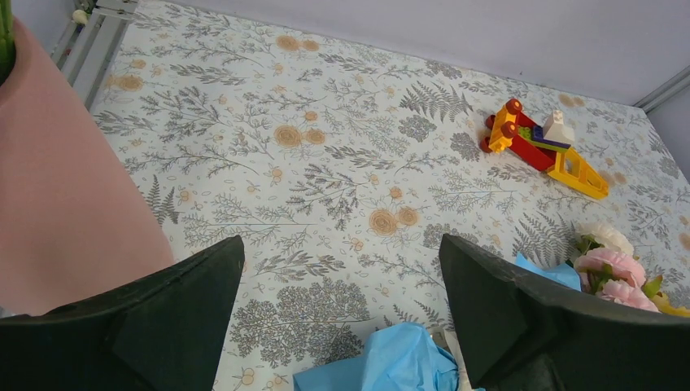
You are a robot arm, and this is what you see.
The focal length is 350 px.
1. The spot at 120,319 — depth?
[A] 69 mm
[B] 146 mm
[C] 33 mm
A
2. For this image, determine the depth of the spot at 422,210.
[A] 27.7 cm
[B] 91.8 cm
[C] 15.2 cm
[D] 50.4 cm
D
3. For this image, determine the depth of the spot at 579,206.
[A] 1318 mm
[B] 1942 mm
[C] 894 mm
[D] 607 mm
D
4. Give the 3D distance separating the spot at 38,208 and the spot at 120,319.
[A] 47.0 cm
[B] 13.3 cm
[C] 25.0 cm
B
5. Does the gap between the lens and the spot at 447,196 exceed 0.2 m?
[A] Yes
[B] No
A
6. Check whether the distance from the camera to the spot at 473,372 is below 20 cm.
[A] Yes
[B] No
A
